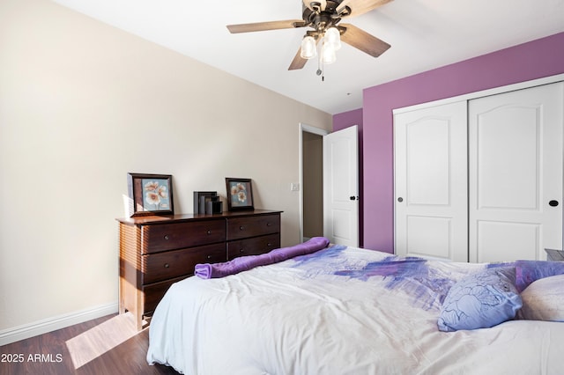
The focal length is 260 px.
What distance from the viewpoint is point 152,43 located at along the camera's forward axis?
100 inches

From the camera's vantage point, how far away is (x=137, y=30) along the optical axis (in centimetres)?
237

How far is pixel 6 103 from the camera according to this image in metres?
1.84

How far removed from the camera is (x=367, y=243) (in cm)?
371

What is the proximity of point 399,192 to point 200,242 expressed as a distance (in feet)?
8.34

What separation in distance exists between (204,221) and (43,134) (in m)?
1.36

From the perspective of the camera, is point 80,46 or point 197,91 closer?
point 80,46

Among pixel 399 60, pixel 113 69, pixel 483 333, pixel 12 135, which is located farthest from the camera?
pixel 399 60

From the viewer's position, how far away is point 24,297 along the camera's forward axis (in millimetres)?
1892

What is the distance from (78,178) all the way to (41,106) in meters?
0.58

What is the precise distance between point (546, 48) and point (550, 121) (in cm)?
70

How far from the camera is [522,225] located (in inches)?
103

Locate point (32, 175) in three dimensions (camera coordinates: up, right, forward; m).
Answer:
(0.09, -1.84, 1.93)

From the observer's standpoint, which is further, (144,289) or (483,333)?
(144,289)

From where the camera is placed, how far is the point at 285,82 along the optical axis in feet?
11.3

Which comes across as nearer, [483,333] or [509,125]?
[483,333]

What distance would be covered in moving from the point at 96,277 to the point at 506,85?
4.29 metres

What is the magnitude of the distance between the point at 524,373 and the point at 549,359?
0.07m

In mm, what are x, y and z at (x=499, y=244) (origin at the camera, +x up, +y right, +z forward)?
(-591, 2260, 2723)

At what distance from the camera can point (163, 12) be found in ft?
6.97

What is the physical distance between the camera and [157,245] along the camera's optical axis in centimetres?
202

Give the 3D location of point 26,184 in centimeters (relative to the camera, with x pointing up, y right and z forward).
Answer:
(2, -186, 191)

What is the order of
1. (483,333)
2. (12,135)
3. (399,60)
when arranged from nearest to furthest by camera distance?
(483,333)
(12,135)
(399,60)
